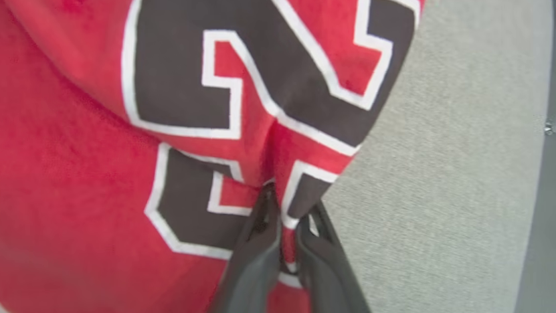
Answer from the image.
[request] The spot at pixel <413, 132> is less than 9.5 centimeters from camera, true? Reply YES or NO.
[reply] NO
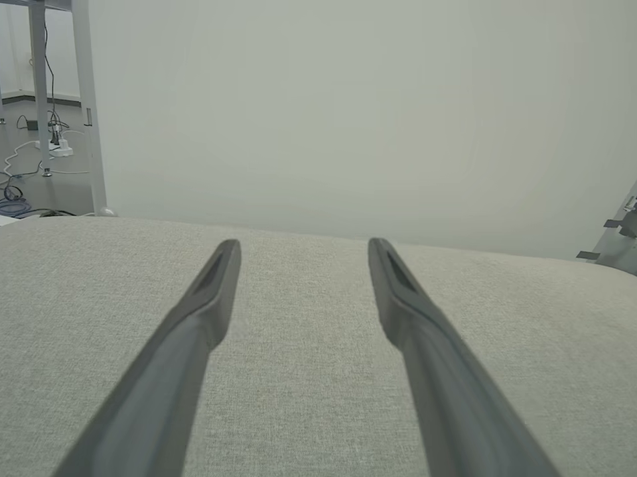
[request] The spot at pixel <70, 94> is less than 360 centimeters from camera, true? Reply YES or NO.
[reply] YES
